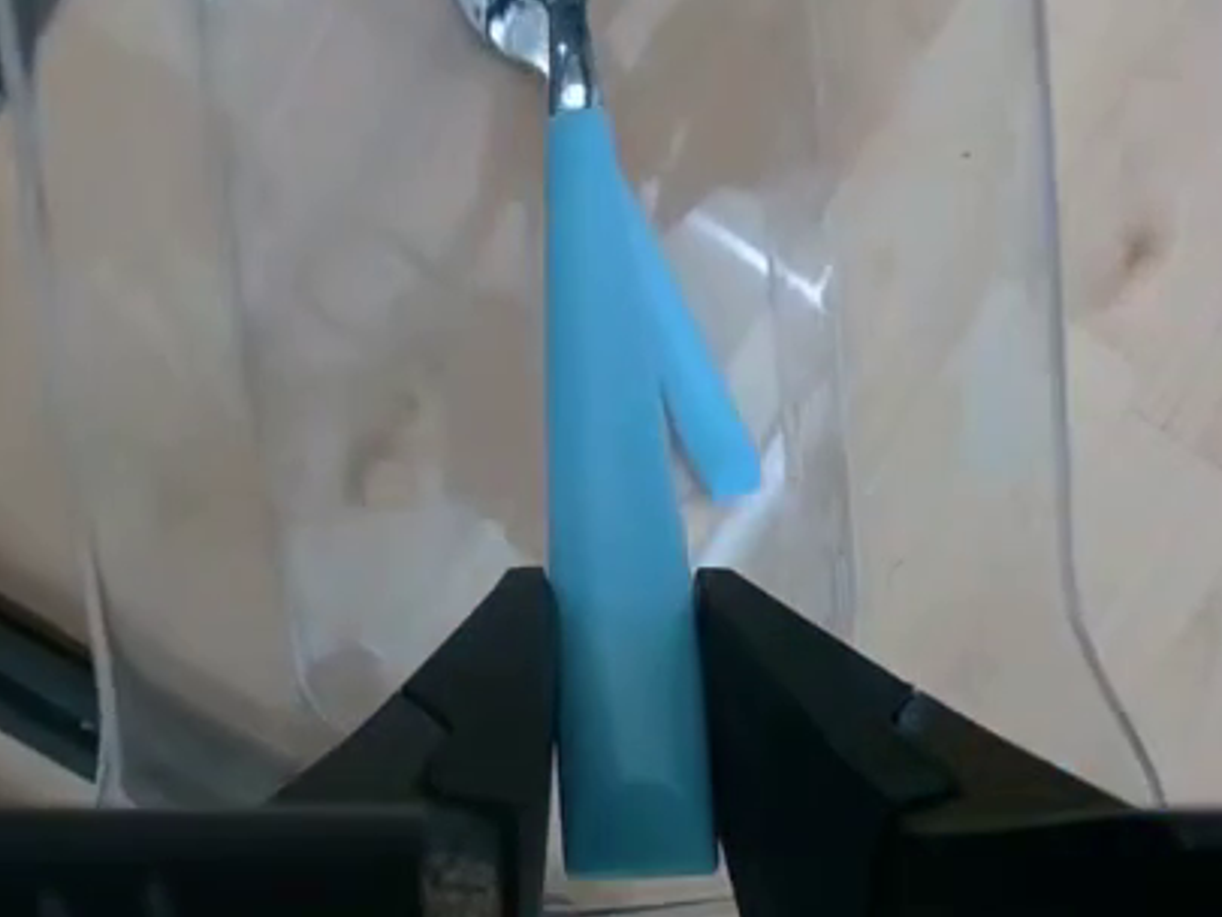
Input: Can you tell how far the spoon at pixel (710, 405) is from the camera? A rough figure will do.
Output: 23 cm
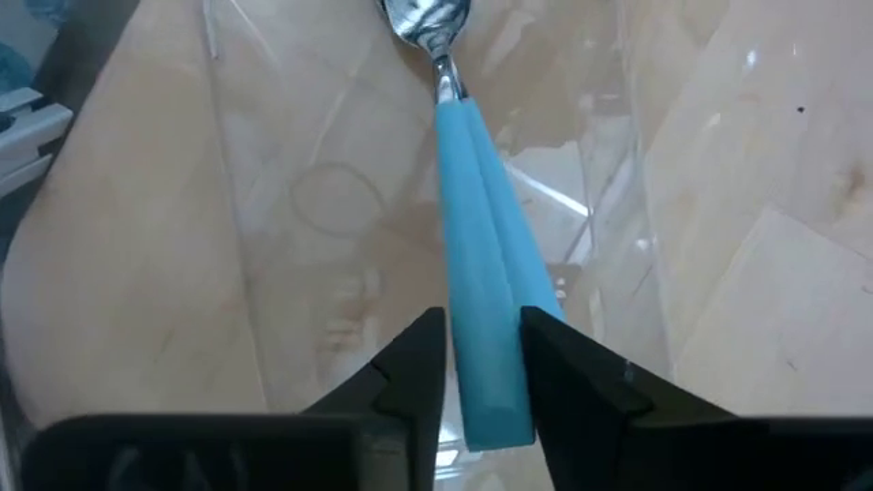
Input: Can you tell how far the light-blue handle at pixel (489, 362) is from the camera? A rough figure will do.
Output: 9 cm
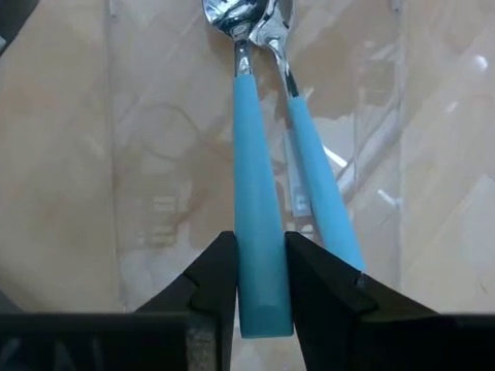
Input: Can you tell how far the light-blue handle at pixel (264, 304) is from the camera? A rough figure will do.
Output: 8 cm
